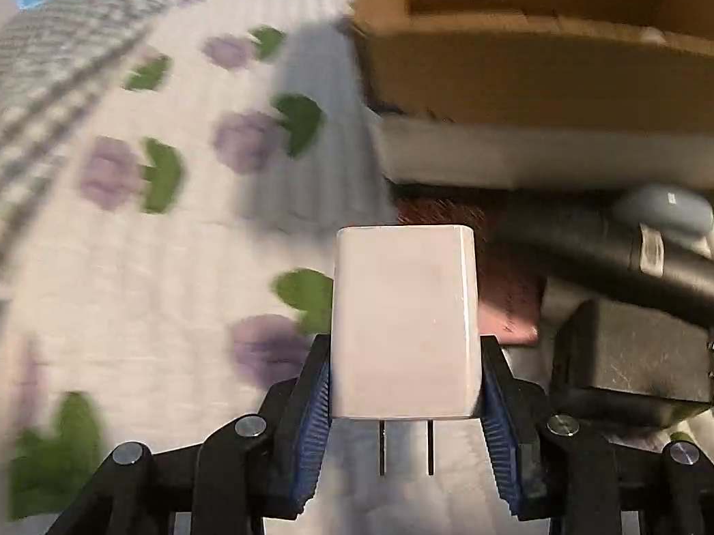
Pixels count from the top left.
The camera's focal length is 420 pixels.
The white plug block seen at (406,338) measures 3 centimeters across.
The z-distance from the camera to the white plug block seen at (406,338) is 9 centimeters.
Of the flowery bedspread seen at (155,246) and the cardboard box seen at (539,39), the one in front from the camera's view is the cardboard box.
